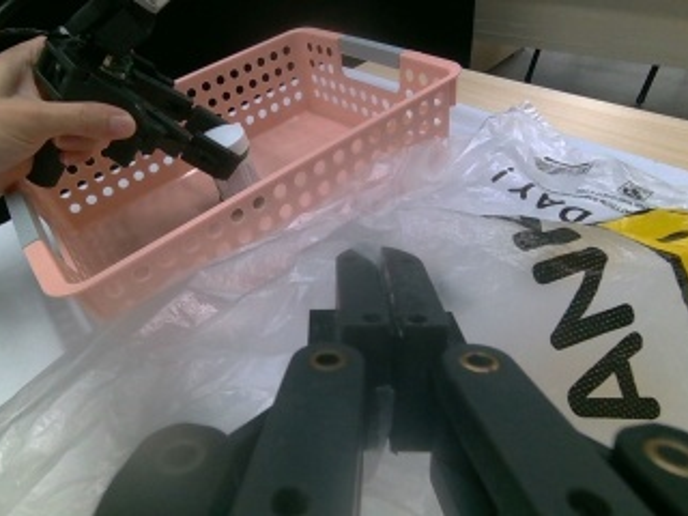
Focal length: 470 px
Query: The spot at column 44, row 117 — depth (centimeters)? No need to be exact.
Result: It's 26cm away.
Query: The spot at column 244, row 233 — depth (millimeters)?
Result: That's 272mm.
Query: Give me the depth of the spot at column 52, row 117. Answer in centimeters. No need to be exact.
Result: The depth is 27cm.
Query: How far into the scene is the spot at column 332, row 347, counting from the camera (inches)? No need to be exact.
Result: 3in or so.
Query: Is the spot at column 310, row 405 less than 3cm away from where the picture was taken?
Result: No.
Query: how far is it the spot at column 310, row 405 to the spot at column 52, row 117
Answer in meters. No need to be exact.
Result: I'd say 0.28m.
